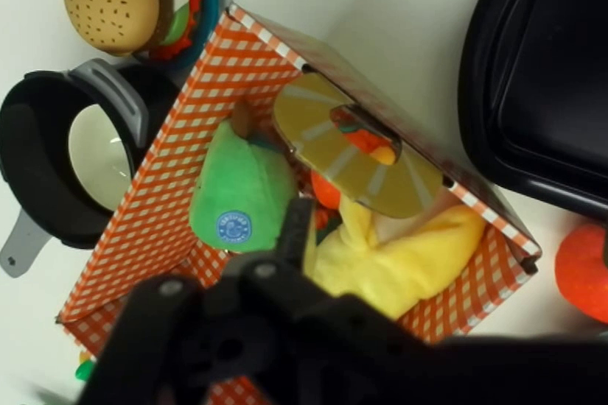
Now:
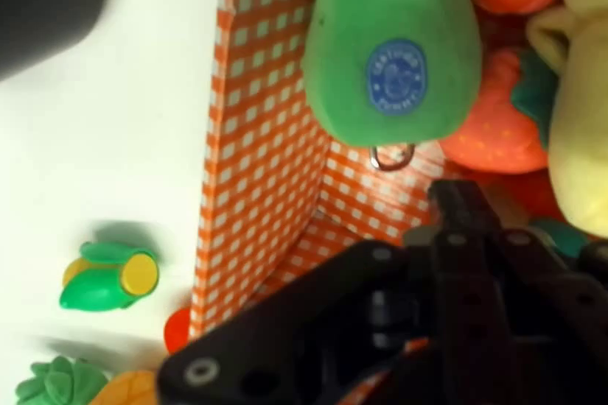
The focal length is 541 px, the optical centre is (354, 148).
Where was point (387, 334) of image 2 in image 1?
on the gripper
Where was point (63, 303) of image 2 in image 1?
[78, 375]
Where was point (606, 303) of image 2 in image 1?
on the gripper
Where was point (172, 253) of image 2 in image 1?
hidden
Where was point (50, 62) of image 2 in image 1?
hidden
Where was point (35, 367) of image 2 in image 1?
out of view
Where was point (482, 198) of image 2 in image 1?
on the gripper
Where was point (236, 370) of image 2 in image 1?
on the gripper
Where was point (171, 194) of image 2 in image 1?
hidden
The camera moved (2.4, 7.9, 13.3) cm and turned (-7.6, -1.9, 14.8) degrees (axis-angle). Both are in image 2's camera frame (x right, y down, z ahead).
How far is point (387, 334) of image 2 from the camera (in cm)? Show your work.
Same point in image 1: it moves with the camera, so can't triangulate
Depth by eye ≈ 12.4 cm
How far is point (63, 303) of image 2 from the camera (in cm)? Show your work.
Same point in image 1: (78, 375)
Lens distortion: small
Without the rotation = (78, 375) rotated by (7.6, 1.9, -14.8) degrees = (167, 348)
Disparity in x = 167 − 63 = 104 px
Pixels from centre = 167 − 354 = -187 px
Depth = (focal length × move right − pixels from centre × move ahead) / disparity = (541 × 2.4 − (-187) × 13.3) / 104 = (1298.4 − (-2487.1)) / 104 = 3785.5 / 104 = 36.4 cm
